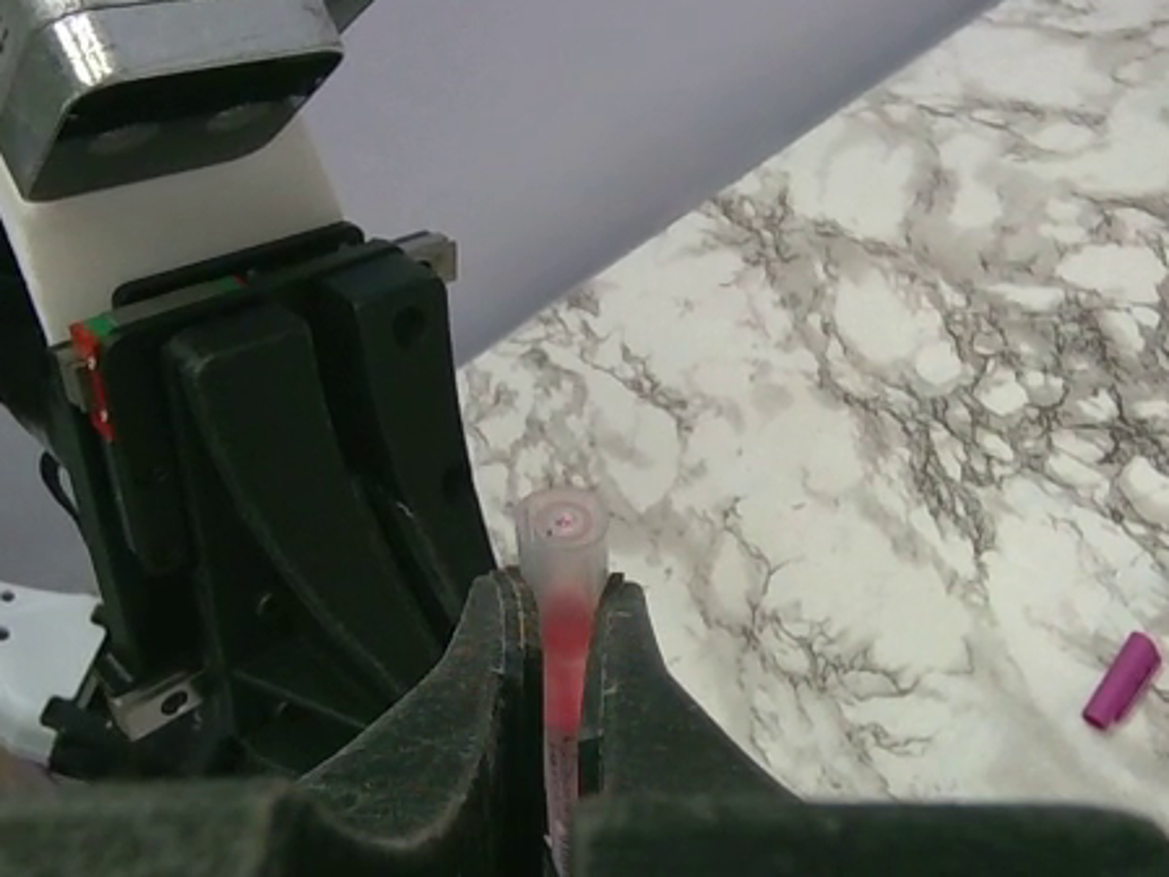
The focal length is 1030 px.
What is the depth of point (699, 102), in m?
0.748
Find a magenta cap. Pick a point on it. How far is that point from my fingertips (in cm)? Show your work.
Where the fingertips would meet: pixel (571, 607), depth ≈ 14.9 cm
Magenta cap: pixel (1133, 667), depth ≈ 39.1 cm
Ahead = object depth - fingertip depth = 39.1 - 14.9 = 24.2 cm
Right of the fingertips ≈ 20.7 cm
Down from the fingertips ≈ 5.6 cm
Straight-line distance = √(ahead² + right² + down²) = √(24.2² + 20.7² + 5.6²) = 32.3 cm
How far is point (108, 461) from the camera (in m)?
0.166
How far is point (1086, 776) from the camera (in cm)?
38.1
